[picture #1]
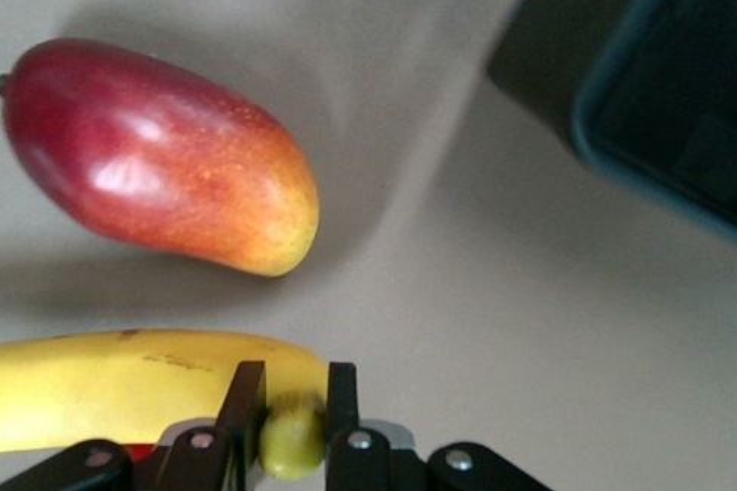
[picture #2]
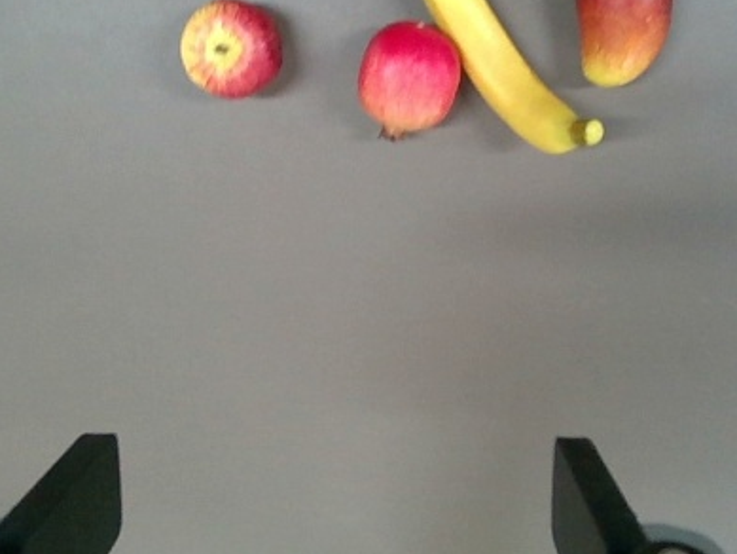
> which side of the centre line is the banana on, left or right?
right
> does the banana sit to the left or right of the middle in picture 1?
left
